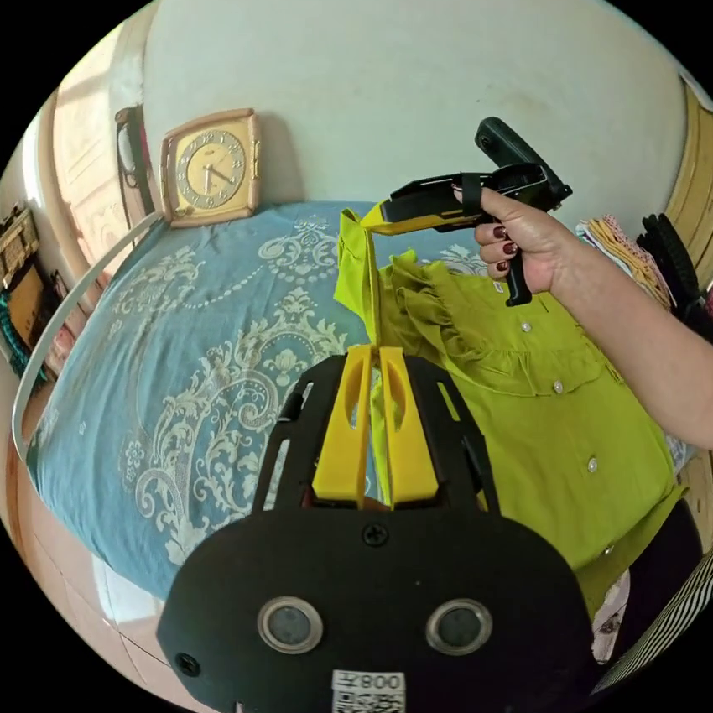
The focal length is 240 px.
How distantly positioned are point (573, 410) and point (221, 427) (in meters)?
0.631

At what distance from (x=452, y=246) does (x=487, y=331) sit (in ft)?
1.249

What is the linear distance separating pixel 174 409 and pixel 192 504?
0.552 ft

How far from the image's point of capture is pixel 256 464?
29.8 cm

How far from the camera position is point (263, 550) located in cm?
4.3

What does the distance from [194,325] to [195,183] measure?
770mm

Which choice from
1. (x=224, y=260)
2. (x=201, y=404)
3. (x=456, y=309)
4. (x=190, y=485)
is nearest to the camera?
(x=190, y=485)

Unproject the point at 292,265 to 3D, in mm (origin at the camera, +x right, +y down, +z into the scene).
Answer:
(-171, -238, 584)

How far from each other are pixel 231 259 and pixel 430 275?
1.842 feet

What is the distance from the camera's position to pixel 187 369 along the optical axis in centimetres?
39.1

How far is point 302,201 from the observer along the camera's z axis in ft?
2.875

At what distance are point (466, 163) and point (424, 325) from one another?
87.5 cm

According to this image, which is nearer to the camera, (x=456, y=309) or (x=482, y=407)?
(x=482, y=407)

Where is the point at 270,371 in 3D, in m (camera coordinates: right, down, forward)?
(-0.149, 0.025, 0.393)

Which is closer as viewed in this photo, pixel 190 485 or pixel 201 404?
pixel 190 485

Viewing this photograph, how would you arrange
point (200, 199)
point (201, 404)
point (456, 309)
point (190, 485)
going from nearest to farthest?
1. point (190, 485)
2. point (201, 404)
3. point (456, 309)
4. point (200, 199)

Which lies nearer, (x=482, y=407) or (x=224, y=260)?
(x=482, y=407)

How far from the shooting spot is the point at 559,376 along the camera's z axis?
1.232ft

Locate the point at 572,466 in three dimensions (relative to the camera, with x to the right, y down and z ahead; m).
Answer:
(0.361, 0.188, 0.264)

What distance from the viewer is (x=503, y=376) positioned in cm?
38.0

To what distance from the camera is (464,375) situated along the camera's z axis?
376 mm

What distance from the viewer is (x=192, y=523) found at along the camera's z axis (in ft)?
0.779

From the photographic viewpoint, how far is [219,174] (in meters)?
0.685
